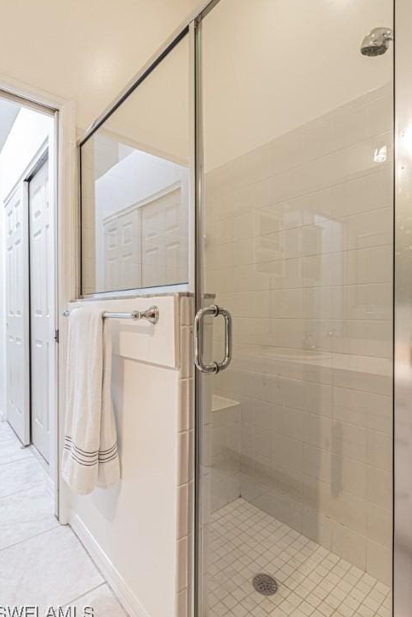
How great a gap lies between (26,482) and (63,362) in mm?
989

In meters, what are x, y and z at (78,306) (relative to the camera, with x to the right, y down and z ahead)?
(-0.58, -0.01, 1.57)

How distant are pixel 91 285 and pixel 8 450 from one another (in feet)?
5.82

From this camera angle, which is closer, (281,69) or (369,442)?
(369,442)

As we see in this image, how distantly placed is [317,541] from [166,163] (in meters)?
1.51

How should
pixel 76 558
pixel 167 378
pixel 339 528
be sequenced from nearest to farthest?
pixel 167 378 → pixel 339 528 → pixel 76 558

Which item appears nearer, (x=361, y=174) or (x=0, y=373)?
(x=361, y=174)

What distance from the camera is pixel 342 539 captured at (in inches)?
47.6

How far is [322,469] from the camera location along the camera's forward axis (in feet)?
4.24

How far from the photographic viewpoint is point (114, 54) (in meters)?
1.84

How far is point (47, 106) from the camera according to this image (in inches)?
67.4

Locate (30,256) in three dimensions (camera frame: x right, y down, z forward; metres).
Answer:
(-1.40, -0.42, 2.74)

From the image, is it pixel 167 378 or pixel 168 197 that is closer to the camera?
pixel 167 378

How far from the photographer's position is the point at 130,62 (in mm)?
1912

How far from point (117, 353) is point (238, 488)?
0.66m

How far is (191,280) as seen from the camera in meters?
1.04

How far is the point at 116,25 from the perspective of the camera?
184cm

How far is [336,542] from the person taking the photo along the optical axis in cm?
121

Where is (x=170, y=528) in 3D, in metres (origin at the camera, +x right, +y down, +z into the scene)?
(-0.10, 0.64, 1.01)

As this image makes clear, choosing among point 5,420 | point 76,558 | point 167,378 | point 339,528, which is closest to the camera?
point 167,378

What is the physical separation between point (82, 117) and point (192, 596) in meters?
2.08

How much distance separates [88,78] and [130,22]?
47cm

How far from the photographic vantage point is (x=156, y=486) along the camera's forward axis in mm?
1077
